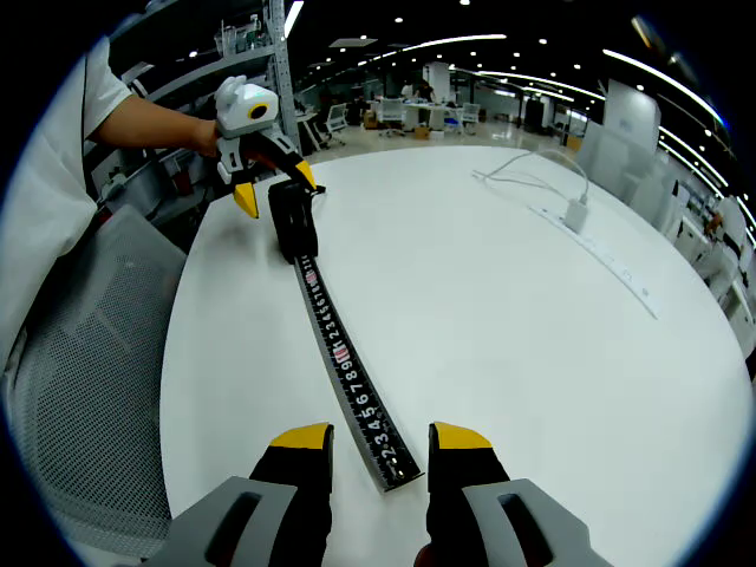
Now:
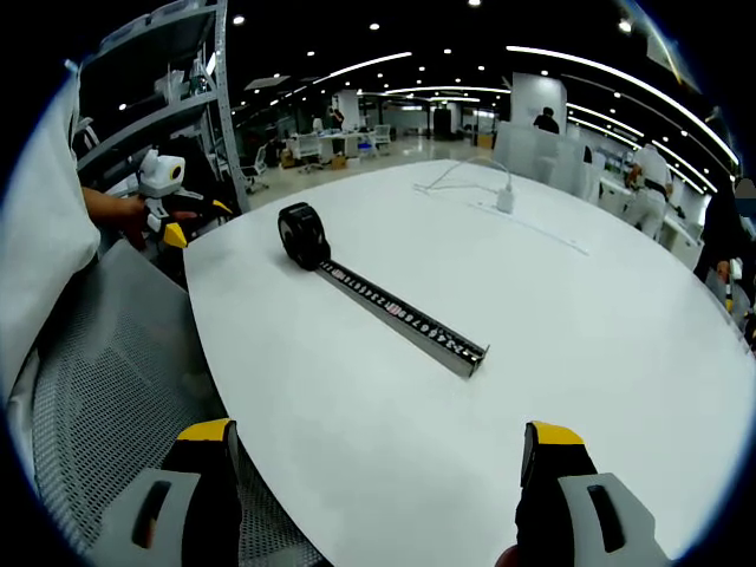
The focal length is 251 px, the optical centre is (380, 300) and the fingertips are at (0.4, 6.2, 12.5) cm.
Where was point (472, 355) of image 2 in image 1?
[400, 467]
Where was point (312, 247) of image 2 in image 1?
[296, 237]
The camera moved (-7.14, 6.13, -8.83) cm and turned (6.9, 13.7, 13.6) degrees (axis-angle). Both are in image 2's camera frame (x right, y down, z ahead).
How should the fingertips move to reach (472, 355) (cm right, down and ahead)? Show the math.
Same point in image 1: (400, 467)
Lens distortion: too large to triangulate
Estimated depth ≈ 20.1 cm
Right of the camera ≈ 7.9 cm
Down from the camera ≈ 4.7 cm
From the fingertips = (right, down, depth) − fingertips = (7.9, 4.7, 20.1) − (0.4, 6.2, 12.5) = (7.5, -1.5, 7.6) cm
Would closing now pinch that exact spot? no
